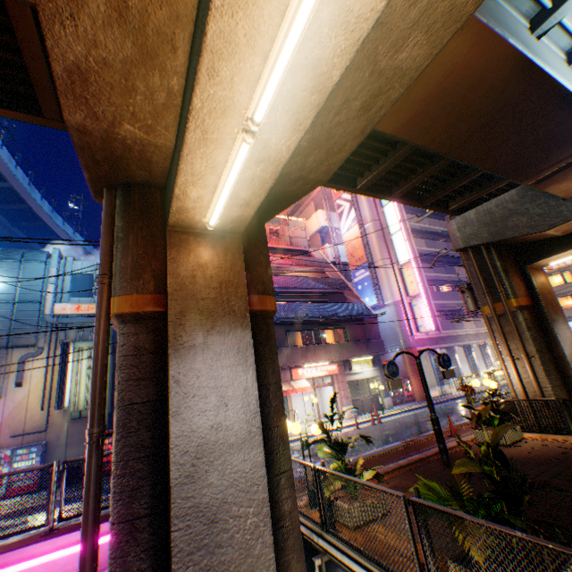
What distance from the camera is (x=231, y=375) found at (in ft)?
16.9

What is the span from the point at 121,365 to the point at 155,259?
2.03 m

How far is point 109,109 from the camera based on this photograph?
3857 mm

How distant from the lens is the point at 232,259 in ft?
19.6

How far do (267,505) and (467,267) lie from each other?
1308 centimetres

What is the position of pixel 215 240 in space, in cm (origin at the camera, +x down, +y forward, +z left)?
(-94, 596, 146)

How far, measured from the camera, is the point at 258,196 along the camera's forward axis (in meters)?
5.08

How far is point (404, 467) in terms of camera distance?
29.0ft

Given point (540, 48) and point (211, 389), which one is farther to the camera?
point (540, 48)

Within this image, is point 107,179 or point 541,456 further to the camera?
point 541,456

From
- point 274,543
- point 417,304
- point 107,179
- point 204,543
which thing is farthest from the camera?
point 417,304

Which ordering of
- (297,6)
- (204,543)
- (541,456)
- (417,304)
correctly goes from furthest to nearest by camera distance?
(417,304), (541,456), (204,543), (297,6)

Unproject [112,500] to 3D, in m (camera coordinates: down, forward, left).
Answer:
(3.22, 4.30, 2.61)

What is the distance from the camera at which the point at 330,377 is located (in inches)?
914

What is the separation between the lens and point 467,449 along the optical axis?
4691 mm

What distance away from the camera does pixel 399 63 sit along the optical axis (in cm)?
382

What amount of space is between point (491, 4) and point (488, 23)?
4.09 feet

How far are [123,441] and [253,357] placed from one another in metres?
2.42

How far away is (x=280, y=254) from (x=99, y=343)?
26657mm

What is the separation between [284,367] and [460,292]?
12228mm

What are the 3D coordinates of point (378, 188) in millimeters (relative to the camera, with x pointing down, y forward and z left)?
(-3721, 10875, -3517)

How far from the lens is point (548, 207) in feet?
33.8

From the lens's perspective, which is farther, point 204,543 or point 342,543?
point 342,543
